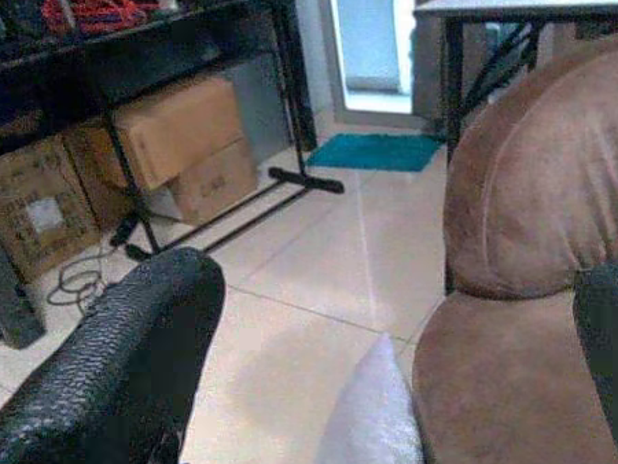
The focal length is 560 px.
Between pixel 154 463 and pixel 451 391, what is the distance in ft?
2.128

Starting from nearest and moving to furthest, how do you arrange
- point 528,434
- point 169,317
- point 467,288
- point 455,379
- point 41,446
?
point 41,446
point 169,317
point 528,434
point 455,379
point 467,288

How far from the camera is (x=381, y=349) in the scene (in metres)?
0.784

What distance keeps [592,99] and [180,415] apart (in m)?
0.807

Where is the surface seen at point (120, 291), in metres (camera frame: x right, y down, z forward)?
(-0.026, 0.008, 0.080)

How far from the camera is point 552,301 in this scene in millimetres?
773

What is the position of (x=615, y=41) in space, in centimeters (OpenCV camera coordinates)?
(44.4, -27.5, 77.6)

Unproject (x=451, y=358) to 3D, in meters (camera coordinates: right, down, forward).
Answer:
(0.186, 0.166, 0.718)

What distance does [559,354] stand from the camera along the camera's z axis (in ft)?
2.154

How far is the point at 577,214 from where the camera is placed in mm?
760

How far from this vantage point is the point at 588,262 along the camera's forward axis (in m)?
0.787

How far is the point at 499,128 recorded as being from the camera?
76.1 centimetres

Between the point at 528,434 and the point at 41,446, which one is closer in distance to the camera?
the point at 41,446

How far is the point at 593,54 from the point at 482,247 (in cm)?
32.6

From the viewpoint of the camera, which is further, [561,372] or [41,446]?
[561,372]

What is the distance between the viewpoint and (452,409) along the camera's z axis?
65.1 centimetres

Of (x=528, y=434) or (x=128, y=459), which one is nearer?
(x=128, y=459)

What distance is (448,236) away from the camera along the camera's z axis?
0.801 meters

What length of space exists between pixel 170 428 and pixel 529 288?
77.8 cm

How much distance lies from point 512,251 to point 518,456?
28.9 centimetres

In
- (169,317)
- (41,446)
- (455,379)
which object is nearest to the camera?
(41,446)

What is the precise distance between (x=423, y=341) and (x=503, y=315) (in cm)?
11.7

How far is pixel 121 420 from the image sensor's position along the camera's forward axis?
0.066 metres
